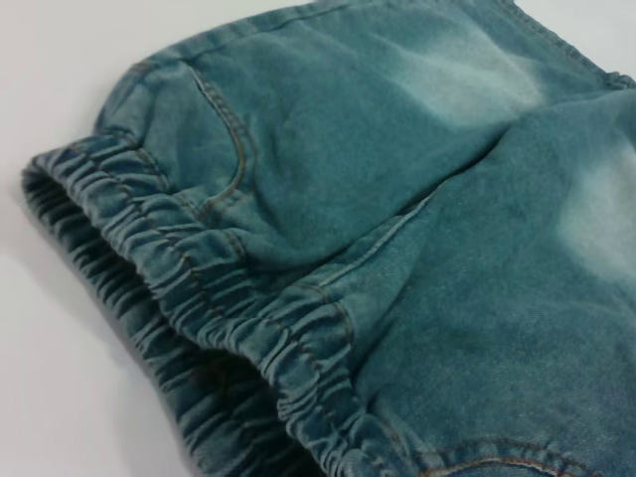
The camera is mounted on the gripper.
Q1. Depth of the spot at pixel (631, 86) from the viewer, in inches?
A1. 20.9 in

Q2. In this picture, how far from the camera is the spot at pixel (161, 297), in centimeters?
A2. 22.1 cm

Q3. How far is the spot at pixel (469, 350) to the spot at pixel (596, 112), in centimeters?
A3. 23.0 cm

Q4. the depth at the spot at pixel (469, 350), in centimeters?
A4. 27.8 cm

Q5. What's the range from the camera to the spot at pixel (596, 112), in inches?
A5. 16.4 in

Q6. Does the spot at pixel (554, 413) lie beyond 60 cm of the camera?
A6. nope

